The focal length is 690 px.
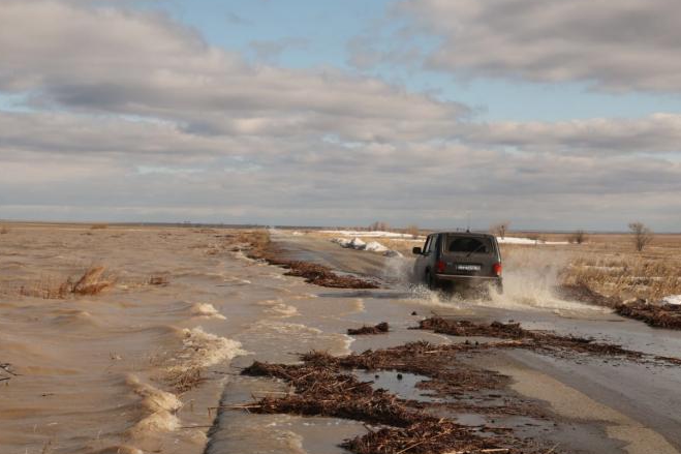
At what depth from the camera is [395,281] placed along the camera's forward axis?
84.5 ft

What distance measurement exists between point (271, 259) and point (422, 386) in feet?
99.8

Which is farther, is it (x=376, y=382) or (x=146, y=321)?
(x=146, y=321)

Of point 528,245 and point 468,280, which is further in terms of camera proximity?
point 528,245

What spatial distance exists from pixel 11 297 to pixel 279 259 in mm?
22668

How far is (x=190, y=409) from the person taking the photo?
720 centimetres

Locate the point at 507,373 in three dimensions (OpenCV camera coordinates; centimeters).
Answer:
(229, 201, 949)

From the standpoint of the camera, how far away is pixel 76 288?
18.4 m

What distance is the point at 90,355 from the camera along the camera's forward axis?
33.5ft

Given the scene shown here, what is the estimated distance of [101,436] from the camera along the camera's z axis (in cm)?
609

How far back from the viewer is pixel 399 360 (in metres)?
10.2

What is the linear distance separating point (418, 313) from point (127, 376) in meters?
9.13

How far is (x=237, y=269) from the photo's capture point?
102 feet

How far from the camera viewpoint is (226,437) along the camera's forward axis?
6.18 meters

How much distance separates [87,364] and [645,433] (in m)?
7.01

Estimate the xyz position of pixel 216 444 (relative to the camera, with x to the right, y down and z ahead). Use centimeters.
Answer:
(-108, 188, 599)

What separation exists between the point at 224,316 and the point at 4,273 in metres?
13.5

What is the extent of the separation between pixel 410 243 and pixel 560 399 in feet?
198

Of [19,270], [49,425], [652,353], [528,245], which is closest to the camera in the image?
[49,425]

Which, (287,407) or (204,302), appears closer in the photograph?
(287,407)

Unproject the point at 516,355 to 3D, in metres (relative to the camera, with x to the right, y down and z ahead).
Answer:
(2.80, 2.05, 11.05)

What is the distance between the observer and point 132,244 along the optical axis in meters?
61.0

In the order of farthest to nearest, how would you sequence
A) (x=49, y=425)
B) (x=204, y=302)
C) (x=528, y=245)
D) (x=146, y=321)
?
(x=528, y=245)
(x=204, y=302)
(x=146, y=321)
(x=49, y=425)
